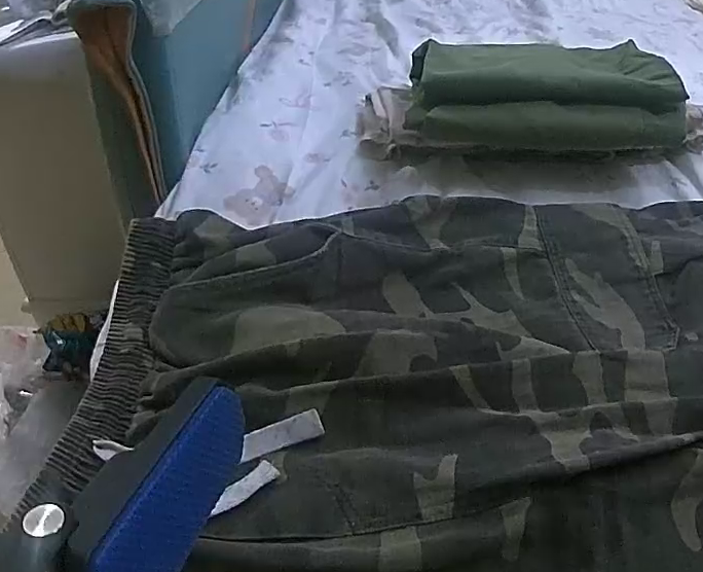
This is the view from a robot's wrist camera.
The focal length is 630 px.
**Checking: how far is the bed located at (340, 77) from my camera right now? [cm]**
From the lens, the bed located at (340, 77) is about 76.4 centimetres away.

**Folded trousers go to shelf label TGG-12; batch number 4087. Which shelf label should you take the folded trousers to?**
TGG-12

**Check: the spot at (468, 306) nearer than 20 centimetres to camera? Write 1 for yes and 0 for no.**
0

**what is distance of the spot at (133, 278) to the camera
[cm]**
Judging by eye, the spot at (133, 278) is 42.6 centimetres from the camera.

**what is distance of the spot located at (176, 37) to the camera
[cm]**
The range from the camera to the spot located at (176, 37) is 52.9 centimetres.

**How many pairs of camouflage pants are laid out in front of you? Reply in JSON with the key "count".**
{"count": 1}

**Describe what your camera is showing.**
Camouflage pants with an elastic waistband are spread on a bed with a floral white sheet, with a folded green cloth behind them and a blue-padded gripper finger over the waistband.

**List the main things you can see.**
camouflage pants, folded green fabric, patterned bed sheet, blue gripper pad

